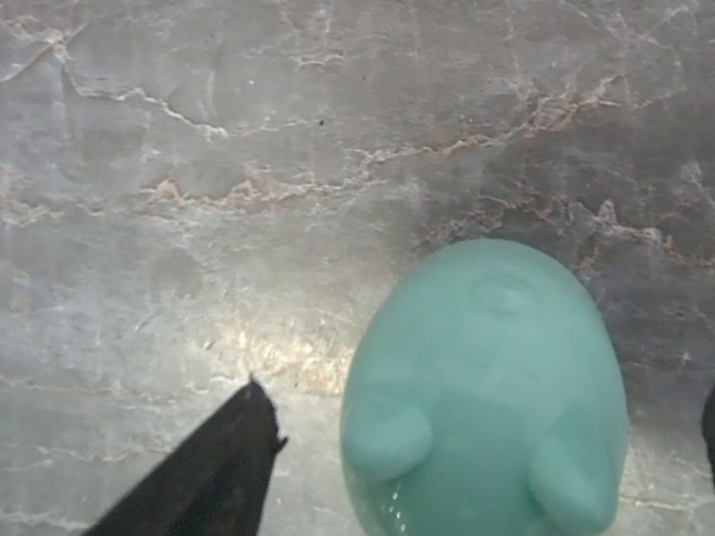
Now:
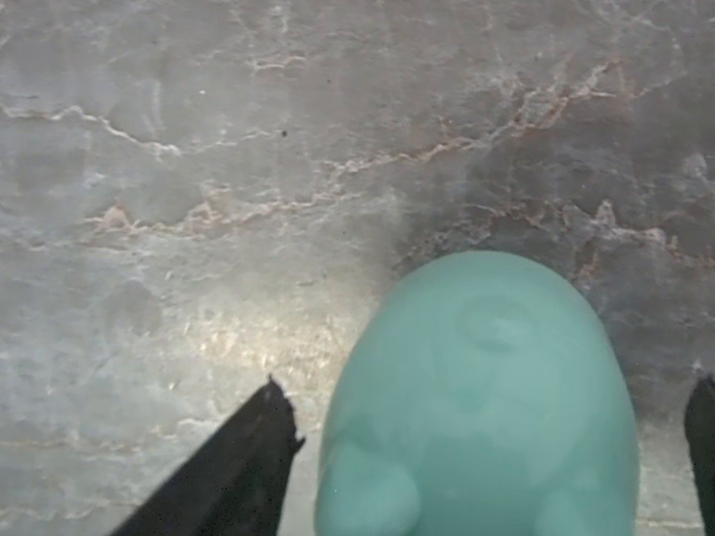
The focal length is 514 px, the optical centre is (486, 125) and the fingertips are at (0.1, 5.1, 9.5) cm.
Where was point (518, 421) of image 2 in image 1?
[520, 383]
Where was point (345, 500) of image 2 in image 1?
[369, 429]
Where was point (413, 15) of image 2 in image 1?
[442, 23]
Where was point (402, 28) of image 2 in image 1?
[431, 34]
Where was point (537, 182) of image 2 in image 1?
[546, 179]
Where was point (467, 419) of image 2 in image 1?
[474, 379]
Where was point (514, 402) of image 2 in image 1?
[517, 369]
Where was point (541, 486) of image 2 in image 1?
[537, 437]
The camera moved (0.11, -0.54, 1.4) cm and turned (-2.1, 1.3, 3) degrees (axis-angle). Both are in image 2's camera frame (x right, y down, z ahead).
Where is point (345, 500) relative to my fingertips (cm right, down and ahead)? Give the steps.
In image 1: (369, 429)
Lens distortion: small
Without the rotation = (369, 429) rotated by (2.1, -1.3, -3) degrees = (375, 411)
Parallax in y = 411 - 500 = -89 px
Pixels from centre = 411 - 125 = 286 px
Depth = (focal length * move down - pixels from centre * move ahead) / parallax = (514 * (-0.54) - 286 * 1.4) / (-89) = (-277.56 - 400.4) / (-89) = -677.96 / (-89) = 7.6 cm
Right of the camera: about -2.1 cm
Down from the camera: about 5.2 cm
Offset = (right, down, depth) - fingertips = (-2.1, 5.2, 7.6) - (0.1, 5.1, 9.5) = (-2.2, 0.1, -1.9) cm
Between the fingers? maybe
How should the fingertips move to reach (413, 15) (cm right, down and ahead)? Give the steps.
In image 1: (442, 23)
Lens distortion: small
Without the rotation = (442, 23) rotated by (2.1, -1.3, -3) degrees = (424, 6)
Parallax in x = 424 - 413 = 11 px
Pixels from centre = 424 - 486 = -62 px
Depth = (focal length * move right - pixels from centre * move ahead) / parallax = (514 * 0.11 - (-62) * 1.4) / 11 = (56.54 - (-86.8)) / 11 = 143.34 / 11 = 13.0 cm
Right of the camera: about -1.8 cm
Down from the camera: about -2.6 cm
Offset = (right, down, depth) - fingertips = (-1.8, -2.6, 13.0) - (0.1, 5.1, 9.5) = (-1.9, -7.7, 3.5) cm
Between the fingers? no
